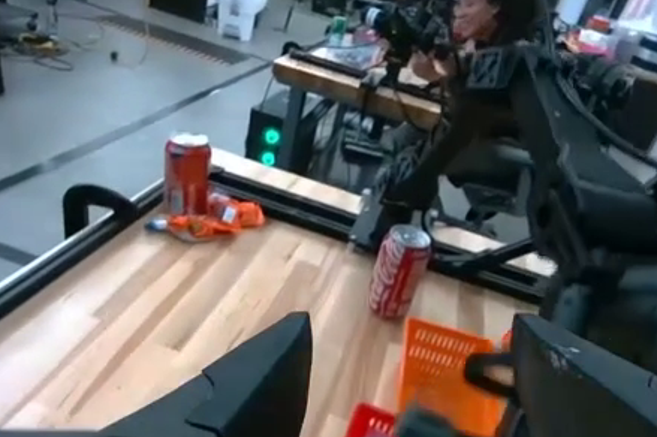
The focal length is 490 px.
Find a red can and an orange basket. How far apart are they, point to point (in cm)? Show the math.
Red can: pixel (404, 255), depth ≈ 62.4 cm
Orange basket: pixel (437, 346), depth ≈ 61.7 cm
Gap in the image plane ≈ 12.3 cm
Depth gap = 62.4 - 61.7 = 0.7 cm
Total distance = √(gap in the image plane² + depth gap²) = √(12.3² + 0.7²) = 12.3 cm
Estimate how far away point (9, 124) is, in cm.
258.5
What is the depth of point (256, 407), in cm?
6.9
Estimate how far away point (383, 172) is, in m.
0.796
